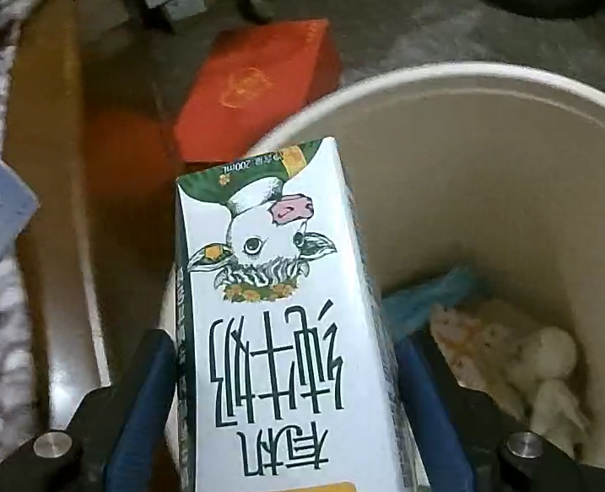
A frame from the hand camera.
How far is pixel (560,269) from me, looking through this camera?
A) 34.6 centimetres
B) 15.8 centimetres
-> A
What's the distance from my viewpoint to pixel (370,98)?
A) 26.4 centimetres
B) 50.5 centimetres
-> A
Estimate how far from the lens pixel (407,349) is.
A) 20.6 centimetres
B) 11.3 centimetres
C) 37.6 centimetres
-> B
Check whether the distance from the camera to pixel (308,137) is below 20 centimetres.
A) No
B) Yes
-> A
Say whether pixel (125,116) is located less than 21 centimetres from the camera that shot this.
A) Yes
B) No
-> B
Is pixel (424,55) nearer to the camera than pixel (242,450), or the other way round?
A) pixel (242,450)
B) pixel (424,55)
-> A
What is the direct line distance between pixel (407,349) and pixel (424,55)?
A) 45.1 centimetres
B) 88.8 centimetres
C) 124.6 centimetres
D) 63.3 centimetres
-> B
